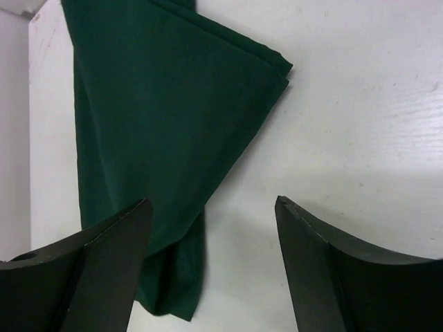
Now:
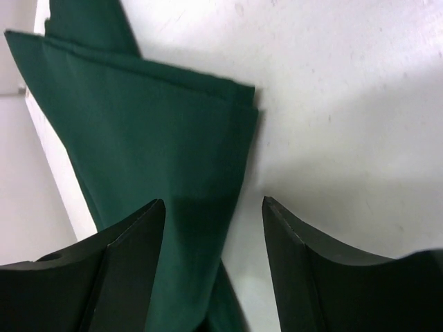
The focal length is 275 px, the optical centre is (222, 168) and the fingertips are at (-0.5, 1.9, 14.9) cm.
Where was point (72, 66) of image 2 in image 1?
[130, 3]
